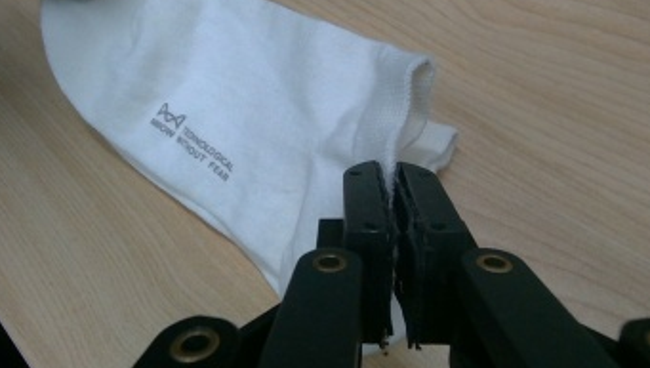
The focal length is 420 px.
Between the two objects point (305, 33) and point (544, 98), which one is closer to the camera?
point (305, 33)

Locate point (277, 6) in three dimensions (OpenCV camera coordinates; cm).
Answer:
(-1.7, -6.3, 14.6)

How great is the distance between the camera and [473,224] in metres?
0.146

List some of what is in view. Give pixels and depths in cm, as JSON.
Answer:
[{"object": "bench", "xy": [612, 84], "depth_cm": 15.8}, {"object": "sock", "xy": [262, 121], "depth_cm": 13.8}]

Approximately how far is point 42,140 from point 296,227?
14.4cm

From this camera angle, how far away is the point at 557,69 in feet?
0.542

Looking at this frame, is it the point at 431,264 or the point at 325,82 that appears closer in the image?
the point at 431,264

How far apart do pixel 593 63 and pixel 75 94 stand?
0.212 metres

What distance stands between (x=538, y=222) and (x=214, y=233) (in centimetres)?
11.9

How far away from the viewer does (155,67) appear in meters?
0.165

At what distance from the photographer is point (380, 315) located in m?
0.080

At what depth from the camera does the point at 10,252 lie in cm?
17.2

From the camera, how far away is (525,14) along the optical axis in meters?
0.179

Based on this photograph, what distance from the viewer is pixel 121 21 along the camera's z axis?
0.167m

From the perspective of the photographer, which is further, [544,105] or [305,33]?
[544,105]

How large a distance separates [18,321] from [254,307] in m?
0.090

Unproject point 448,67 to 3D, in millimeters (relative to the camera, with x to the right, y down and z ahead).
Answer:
(54, -50, 174)

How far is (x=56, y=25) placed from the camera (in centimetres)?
16.7
